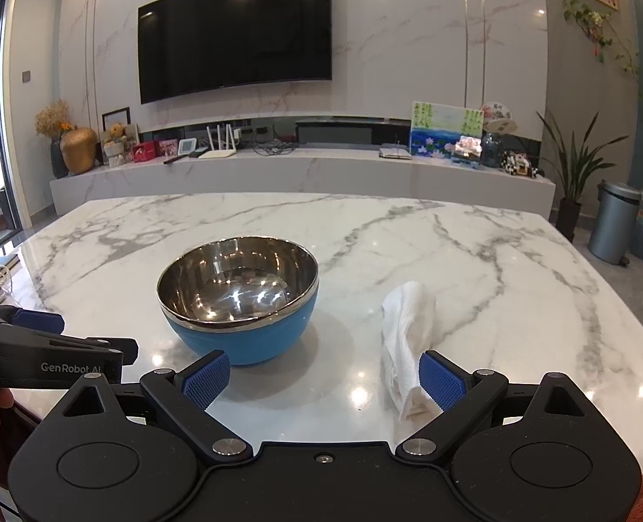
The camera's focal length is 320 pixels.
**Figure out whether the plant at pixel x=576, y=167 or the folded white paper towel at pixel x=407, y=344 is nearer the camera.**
folded white paper towel

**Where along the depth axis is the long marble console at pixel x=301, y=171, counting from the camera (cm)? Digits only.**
156.2

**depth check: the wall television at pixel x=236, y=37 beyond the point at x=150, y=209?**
yes

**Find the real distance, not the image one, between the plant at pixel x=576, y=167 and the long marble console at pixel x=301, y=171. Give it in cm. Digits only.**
147.8

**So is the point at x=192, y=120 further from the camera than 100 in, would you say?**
no

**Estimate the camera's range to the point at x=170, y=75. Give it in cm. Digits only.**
154.9

